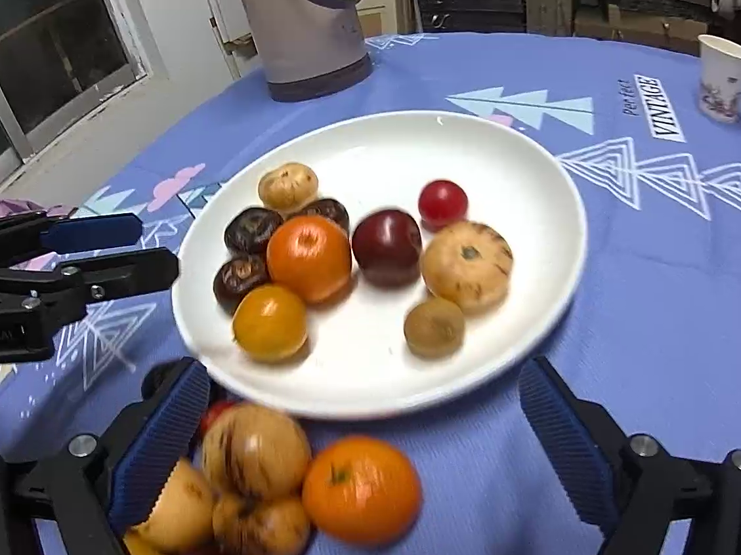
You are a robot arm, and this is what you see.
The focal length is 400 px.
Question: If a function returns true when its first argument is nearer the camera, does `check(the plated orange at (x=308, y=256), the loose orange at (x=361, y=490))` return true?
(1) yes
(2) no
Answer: 2

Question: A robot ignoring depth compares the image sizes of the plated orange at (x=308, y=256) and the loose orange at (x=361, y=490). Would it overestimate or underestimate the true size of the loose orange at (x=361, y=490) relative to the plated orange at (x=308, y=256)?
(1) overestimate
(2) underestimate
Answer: 1

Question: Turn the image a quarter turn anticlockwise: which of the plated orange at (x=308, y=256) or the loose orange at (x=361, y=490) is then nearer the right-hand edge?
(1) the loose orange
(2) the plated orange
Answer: 1

